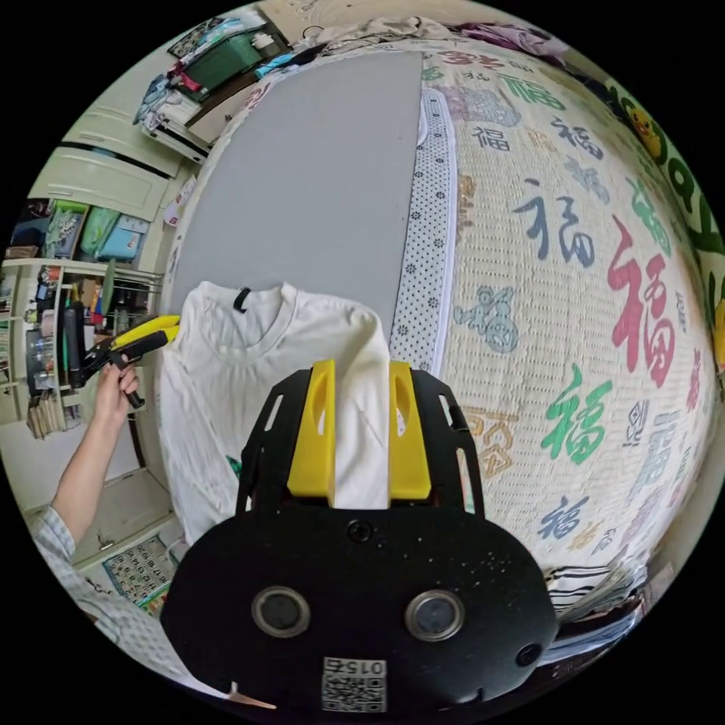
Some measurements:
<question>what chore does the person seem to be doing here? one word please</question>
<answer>folding</answer>
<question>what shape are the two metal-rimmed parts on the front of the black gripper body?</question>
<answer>they're both round.</answer>
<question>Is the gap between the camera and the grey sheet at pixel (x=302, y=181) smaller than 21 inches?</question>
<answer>Yes.</answer>
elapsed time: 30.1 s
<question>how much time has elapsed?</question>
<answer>30.1 seconds</answer>
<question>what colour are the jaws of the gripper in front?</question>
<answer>bright yellow</answer>
